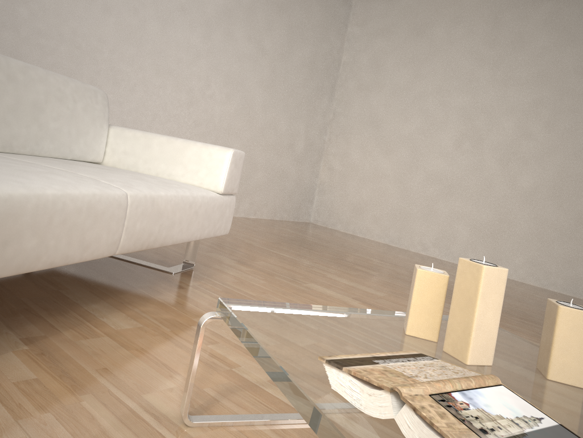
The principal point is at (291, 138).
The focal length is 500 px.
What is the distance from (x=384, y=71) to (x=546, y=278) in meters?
2.54

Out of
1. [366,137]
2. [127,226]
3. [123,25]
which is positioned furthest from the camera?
[366,137]

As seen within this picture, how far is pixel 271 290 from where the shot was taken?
2209 millimetres

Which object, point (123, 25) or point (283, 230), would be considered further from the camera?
point (283, 230)

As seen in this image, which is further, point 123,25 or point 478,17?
point 478,17

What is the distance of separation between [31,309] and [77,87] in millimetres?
1027

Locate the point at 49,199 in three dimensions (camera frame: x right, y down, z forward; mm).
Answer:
(-560, 139, 1155)

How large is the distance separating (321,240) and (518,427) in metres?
3.69

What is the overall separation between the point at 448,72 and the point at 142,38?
2916 mm

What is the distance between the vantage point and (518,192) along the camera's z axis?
4.32 m

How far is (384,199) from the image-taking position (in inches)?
202

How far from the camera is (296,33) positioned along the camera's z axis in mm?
5141

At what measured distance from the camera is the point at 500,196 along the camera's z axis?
441cm

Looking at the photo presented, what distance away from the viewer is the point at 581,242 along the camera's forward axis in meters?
3.96

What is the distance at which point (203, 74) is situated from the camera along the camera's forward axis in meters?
4.30

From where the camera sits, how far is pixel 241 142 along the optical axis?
473 cm

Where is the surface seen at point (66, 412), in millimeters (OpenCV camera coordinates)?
(-428, 520, 951)

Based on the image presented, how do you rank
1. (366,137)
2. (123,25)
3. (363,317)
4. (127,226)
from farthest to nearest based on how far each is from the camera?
(366,137) → (123,25) → (127,226) → (363,317)

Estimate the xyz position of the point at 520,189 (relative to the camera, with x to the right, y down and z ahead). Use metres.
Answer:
(1.98, 0.44, 4.32)

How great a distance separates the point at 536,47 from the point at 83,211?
429cm

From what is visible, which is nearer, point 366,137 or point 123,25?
point 123,25

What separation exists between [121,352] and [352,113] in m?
4.52

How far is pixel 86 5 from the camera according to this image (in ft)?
11.4
